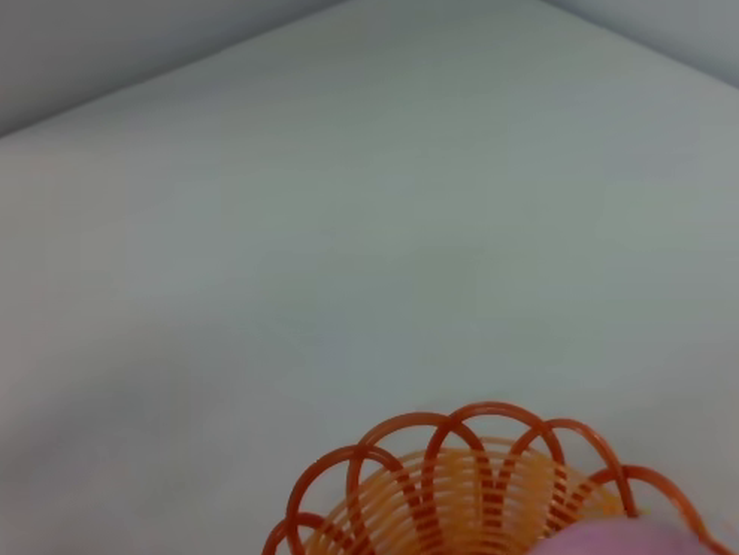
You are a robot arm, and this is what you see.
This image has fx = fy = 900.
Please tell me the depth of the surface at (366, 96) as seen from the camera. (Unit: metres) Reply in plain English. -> The surface at (366, 96) has a depth from the camera of 0.568 metres.
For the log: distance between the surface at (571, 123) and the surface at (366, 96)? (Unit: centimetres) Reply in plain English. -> A string stretched from the surface at (571, 123) to the surface at (366, 96) would measure 14.0 centimetres.
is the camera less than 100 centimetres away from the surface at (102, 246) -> Yes.
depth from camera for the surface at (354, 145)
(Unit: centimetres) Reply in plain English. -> The camera sees the surface at (354, 145) at a depth of 52.3 centimetres.
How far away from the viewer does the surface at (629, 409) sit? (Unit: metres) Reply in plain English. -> The depth of the surface at (629, 409) is 0.331 metres.
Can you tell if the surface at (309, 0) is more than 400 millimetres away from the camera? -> Yes.
